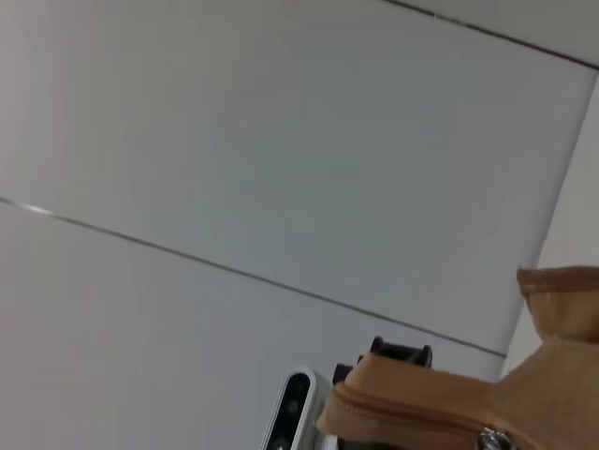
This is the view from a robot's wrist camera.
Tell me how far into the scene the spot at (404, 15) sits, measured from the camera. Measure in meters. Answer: 0.75
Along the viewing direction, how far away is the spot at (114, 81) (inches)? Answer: 30
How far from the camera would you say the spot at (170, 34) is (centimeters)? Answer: 75
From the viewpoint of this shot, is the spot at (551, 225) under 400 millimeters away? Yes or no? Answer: No.
